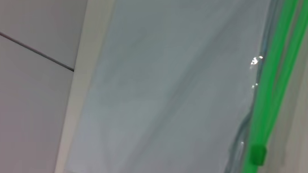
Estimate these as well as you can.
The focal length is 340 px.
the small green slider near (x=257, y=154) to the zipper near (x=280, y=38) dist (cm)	9.5
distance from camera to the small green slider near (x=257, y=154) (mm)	257
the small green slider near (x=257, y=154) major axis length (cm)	1.5
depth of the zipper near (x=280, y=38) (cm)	28.0
